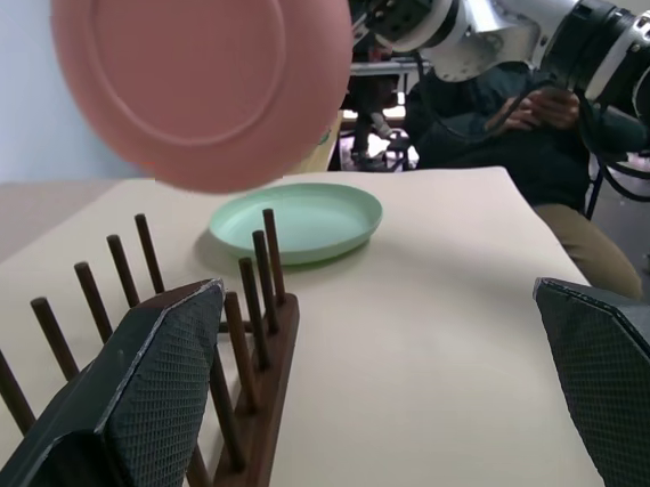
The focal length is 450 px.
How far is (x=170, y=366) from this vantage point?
7.4 cm

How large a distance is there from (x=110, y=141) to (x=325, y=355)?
0.198m

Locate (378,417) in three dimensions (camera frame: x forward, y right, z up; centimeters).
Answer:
(26.5, 3.1, -10.4)

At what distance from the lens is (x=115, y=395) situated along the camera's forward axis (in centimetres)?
6.0

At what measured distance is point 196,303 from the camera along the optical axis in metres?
0.089

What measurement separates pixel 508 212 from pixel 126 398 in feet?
1.741

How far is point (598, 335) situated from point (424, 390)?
8.64 inches

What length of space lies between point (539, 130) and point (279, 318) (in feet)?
2.946

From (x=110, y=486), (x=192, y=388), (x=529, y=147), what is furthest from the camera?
(x=529, y=147)

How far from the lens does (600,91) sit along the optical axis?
32.4 cm

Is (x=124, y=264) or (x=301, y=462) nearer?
(x=301, y=462)

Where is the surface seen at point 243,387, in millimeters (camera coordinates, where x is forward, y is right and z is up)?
(251, -46, -81)

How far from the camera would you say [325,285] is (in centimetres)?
40.7

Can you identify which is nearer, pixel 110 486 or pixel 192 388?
pixel 110 486

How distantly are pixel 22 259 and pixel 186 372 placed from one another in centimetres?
51.7

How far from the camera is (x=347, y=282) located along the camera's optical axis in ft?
1.342

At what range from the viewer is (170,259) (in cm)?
47.1

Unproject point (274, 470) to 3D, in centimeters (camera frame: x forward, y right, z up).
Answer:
(23.7, -2.7, -12.2)

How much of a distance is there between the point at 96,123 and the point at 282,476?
9.03 inches

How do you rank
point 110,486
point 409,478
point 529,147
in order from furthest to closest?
point 529,147 → point 409,478 → point 110,486

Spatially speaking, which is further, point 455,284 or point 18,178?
point 18,178

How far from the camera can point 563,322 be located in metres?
0.088

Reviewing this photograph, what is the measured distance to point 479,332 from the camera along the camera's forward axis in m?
0.332
